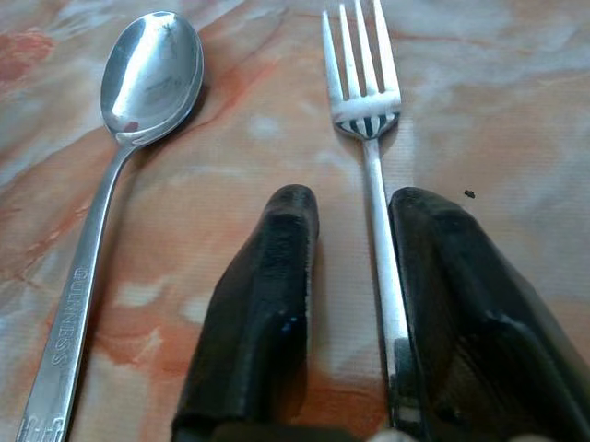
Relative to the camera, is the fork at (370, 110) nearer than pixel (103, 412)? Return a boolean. False
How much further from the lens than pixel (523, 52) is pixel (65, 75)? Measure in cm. Roughly 3.5 cm.
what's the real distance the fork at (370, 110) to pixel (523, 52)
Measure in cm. roughly 6.1 cm
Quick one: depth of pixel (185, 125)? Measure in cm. Pixel (185, 125) sits about 13.3 cm away.
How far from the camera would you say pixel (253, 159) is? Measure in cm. Somewhere near 12.1 cm.
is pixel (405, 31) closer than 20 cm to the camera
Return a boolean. True
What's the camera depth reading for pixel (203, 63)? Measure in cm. Depth: 13.9 cm.
